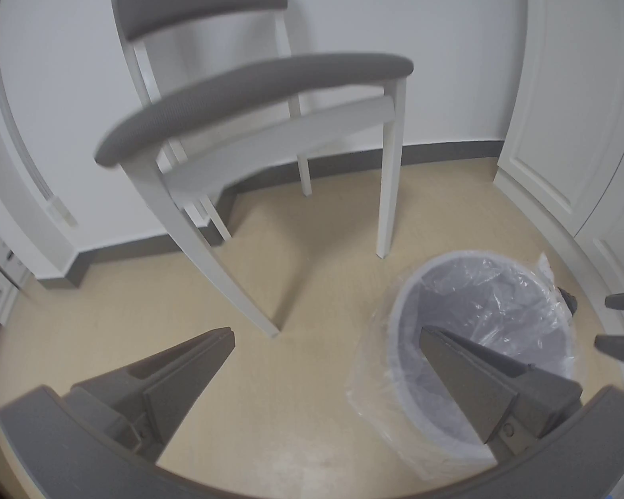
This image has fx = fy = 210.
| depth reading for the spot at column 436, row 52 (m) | 0.433 |
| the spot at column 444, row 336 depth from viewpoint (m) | 0.073 |
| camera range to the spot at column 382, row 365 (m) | 0.182 |
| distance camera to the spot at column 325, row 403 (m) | 0.344 |
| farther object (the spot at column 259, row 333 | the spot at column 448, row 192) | spot at column 448, row 192 |
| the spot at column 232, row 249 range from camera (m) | 0.633 |
